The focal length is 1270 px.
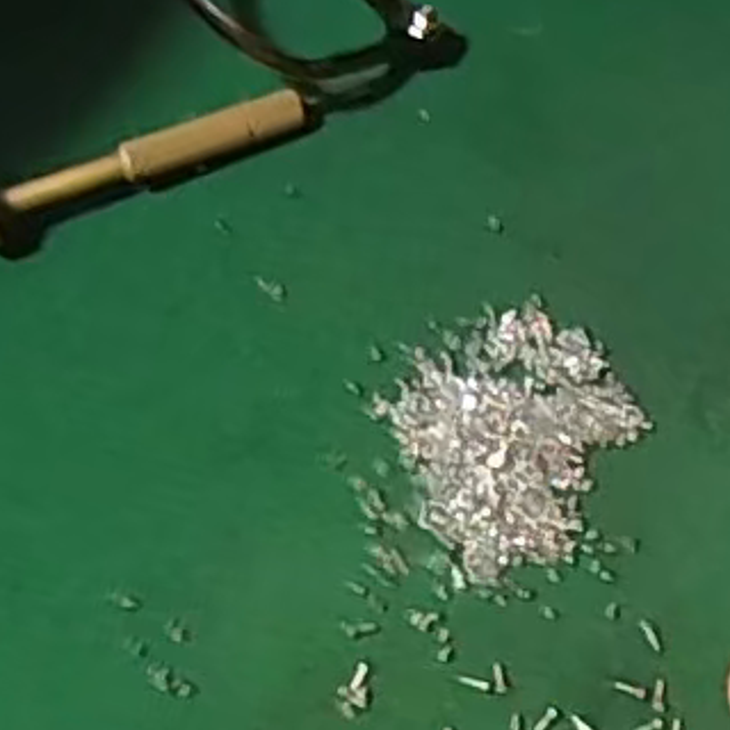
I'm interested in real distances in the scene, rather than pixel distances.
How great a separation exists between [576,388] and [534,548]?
0.115ft

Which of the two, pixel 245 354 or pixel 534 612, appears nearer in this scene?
pixel 534 612

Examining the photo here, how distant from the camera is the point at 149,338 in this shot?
272 mm

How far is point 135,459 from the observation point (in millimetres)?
260

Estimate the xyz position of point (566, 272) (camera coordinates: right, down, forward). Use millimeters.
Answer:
(44, -20, 272)

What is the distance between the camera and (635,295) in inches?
10.61

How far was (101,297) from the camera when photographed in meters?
0.28

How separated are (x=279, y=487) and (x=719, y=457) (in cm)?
8.9

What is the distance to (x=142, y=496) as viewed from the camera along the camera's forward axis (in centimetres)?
25.7

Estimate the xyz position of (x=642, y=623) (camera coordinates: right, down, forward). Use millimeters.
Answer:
(53, 50, 242)

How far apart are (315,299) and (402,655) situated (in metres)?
0.08

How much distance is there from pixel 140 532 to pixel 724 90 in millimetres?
162

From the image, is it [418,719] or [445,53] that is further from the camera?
[445,53]

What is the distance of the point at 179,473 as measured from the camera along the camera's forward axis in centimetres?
25.9

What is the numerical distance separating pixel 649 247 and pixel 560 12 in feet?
0.22

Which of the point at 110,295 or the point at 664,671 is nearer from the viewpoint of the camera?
the point at 664,671

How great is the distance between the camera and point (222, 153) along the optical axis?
28.4cm

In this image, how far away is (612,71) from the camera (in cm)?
29.2

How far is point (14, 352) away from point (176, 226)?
0.140 feet

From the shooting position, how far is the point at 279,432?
0.858 ft

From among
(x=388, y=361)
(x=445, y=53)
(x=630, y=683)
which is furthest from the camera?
(x=445, y=53)

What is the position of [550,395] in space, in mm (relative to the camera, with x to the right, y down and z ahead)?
(38, 6, 260)

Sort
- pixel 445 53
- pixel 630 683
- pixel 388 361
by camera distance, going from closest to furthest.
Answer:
pixel 630 683
pixel 388 361
pixel 445 53
